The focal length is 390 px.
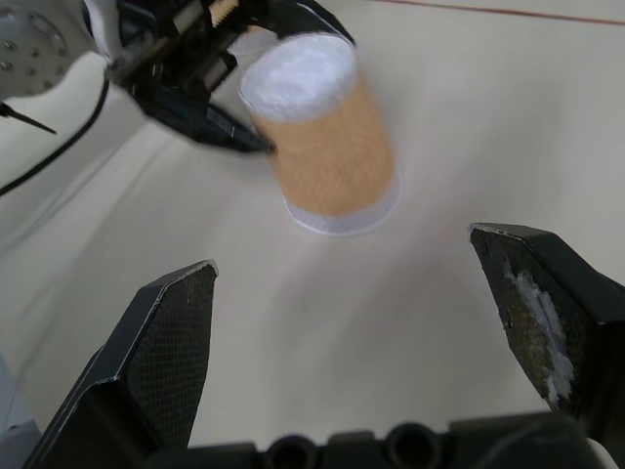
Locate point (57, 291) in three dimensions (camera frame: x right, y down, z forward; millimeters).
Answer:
(-157, 36, 240)

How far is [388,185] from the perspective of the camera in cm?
19.8

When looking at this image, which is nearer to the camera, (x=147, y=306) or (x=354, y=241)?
(x=147, y=306)

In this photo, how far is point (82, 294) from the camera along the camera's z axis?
9.22 inches

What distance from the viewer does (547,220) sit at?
0.181m

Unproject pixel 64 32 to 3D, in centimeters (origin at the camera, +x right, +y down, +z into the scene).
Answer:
(-13.1, -10.9, 20.6)

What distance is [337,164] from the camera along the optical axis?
6.84 inches

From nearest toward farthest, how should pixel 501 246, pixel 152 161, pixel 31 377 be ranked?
1. pixel 501 246
2. pixel 31 377
3. pixel 152 161

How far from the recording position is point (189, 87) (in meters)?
0.187

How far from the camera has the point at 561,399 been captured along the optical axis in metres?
0.068

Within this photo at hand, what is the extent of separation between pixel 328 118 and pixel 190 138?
0.208ft

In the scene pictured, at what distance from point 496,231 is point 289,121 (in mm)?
95

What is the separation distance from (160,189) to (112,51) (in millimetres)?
109

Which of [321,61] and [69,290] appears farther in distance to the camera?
[69,290]

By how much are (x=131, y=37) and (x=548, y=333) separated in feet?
0.629

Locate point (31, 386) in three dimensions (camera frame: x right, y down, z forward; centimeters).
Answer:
(-15.1, 8.4, 20.9)

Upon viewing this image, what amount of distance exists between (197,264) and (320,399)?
9.6 cm

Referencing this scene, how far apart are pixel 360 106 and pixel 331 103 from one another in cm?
1.8

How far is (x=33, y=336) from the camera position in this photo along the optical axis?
0.740 feet

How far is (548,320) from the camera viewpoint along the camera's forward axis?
7.0 cm

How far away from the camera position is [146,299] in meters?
0.074

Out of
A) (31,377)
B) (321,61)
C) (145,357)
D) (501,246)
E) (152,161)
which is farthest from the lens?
(152,161)

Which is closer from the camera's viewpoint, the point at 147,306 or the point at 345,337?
the point at 147,306
